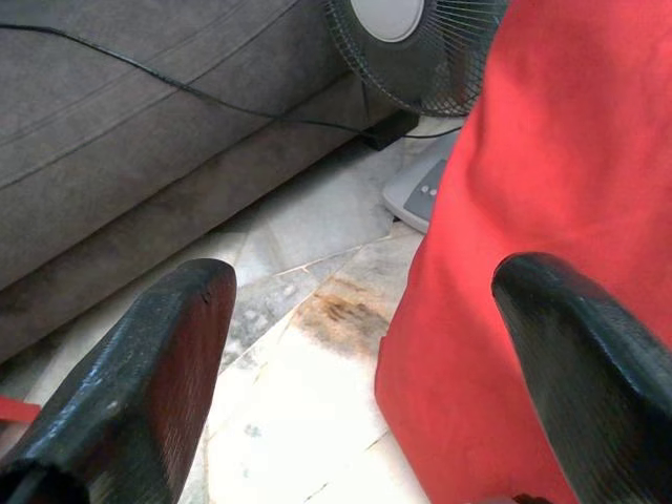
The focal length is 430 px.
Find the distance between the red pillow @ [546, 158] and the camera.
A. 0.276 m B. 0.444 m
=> A
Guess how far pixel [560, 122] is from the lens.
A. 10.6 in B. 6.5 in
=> A
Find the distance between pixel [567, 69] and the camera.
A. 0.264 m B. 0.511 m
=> A
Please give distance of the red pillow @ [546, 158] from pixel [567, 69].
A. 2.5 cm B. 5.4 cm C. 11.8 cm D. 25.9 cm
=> B
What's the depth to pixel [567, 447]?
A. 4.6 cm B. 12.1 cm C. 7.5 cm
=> C
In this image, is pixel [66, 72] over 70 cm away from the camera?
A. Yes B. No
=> B
